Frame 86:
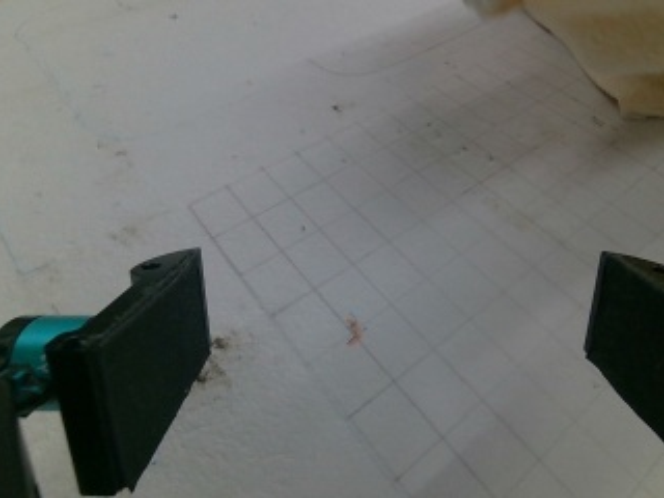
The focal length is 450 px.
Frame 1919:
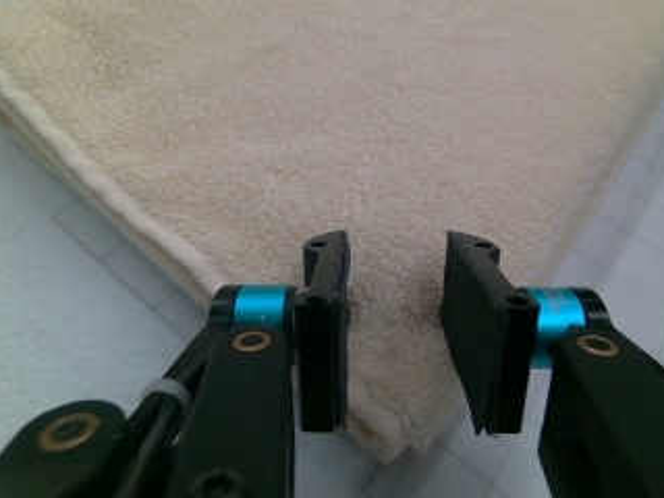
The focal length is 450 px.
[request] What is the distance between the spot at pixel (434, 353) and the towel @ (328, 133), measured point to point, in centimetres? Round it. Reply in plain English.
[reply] It's about 8 cm.
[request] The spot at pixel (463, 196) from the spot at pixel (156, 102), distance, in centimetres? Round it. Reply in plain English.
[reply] That's roughly 10 cm.
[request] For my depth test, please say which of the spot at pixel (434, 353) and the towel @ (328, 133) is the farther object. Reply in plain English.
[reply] Farther: the towel @ (328, 133)
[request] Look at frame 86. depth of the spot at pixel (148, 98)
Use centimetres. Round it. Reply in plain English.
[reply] 26 cm from the camera.
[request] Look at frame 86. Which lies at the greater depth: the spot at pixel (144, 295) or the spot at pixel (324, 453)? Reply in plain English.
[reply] The spot at pixel (324, 453) is further away.
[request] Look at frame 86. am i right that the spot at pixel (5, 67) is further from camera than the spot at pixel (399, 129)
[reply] yes
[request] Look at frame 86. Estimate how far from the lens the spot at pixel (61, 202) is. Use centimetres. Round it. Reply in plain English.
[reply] I'd say 21 cm.
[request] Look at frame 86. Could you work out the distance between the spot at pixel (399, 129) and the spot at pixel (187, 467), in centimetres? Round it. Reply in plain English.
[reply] Around 18 cm.
